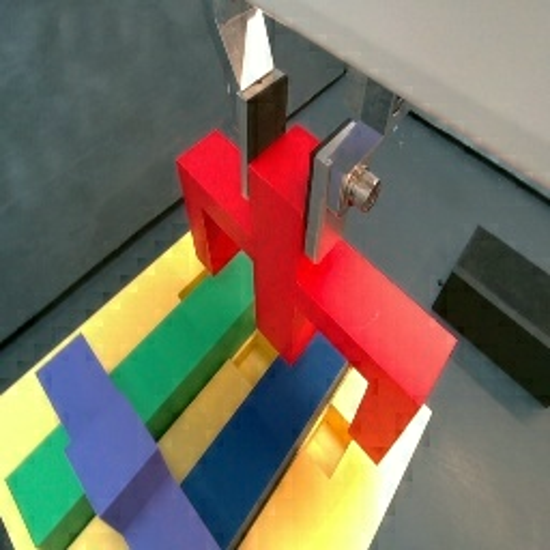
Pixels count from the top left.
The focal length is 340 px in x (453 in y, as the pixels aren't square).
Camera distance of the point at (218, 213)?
Roughly 7.2 inches.
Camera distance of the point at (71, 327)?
Roughly 12.6 inches.
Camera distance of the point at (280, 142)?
Roughly 5.7 inches.
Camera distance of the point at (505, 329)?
Roughly 11.9 inches.
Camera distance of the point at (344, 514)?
Roughly 8.2 inches.
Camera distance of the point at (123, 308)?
Roughly 10.6 inches.
